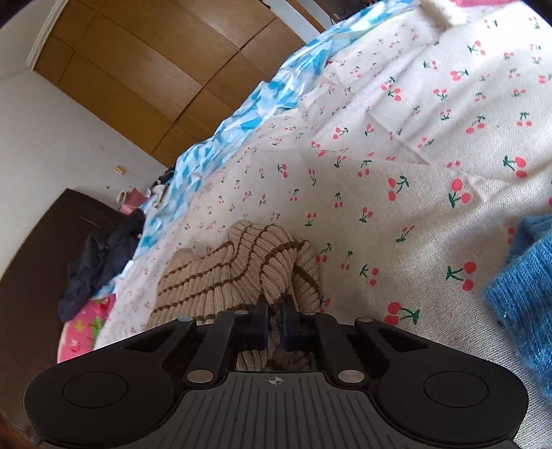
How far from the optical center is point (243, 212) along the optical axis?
0.314 meters

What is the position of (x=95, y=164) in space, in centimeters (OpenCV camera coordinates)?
(-141.5, -57.6, 158.0)

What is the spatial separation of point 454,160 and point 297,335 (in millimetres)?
126

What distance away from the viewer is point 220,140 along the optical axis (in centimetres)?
67.7

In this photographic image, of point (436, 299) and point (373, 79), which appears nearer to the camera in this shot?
point (436, 299)

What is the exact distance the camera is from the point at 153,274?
1.700ft

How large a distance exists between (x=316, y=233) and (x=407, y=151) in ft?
0.315

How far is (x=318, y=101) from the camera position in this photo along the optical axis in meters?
0.345

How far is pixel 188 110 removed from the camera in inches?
75.38

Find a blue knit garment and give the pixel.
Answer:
(524, 297)

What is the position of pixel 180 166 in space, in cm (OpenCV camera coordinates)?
(-42.8, -32.4, 106.4)

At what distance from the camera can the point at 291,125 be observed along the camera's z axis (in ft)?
1.286

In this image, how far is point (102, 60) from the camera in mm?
1442

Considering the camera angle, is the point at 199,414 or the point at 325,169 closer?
the point at 199,414

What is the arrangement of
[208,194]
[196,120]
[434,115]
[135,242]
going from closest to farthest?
[434,115], [208,194], [135,242], [196,120]

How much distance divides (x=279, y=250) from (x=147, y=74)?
230.4 centimetres

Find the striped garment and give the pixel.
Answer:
(235, 273)

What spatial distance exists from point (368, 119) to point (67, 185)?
1.862 m

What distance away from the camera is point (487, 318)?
0.234 ft
